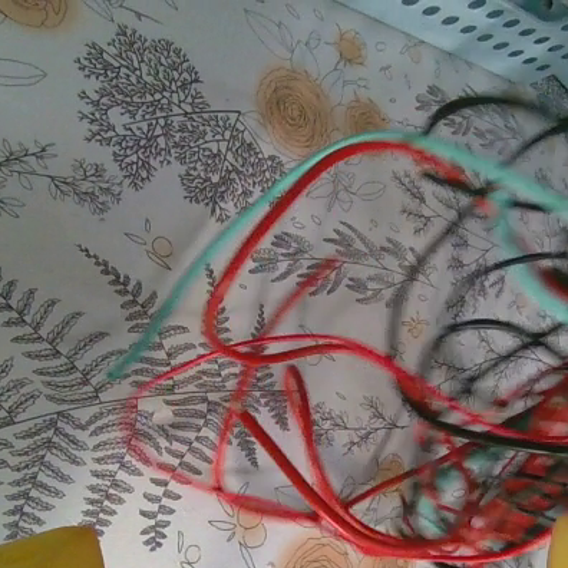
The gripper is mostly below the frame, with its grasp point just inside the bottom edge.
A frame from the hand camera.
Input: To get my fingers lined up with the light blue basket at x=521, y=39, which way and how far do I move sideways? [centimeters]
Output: right by 10.8
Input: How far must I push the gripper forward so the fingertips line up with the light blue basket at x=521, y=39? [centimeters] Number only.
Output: 26.8
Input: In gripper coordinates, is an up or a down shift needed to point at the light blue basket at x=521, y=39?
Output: up
